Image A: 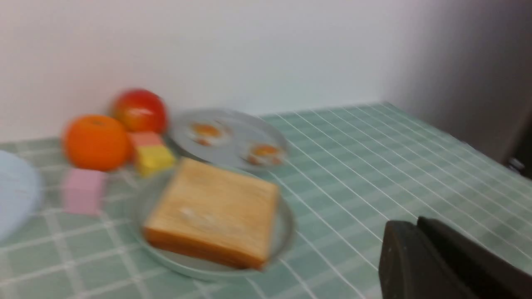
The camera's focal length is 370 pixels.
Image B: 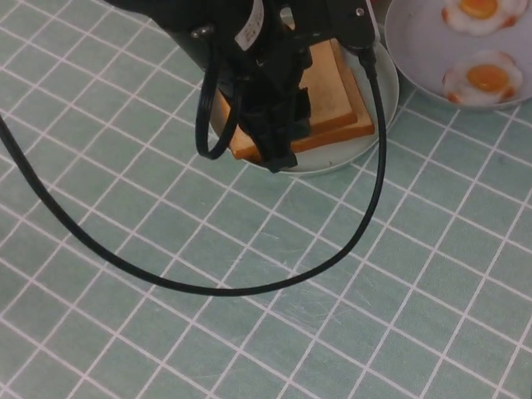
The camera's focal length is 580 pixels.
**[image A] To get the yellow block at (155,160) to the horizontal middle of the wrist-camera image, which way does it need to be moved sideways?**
right

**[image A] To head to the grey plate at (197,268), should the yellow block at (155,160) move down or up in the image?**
down

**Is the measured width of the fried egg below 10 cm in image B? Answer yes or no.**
Yes.

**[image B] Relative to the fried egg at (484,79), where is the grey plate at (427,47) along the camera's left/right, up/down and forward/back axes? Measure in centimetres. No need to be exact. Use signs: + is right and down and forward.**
[-5, -4, 3]

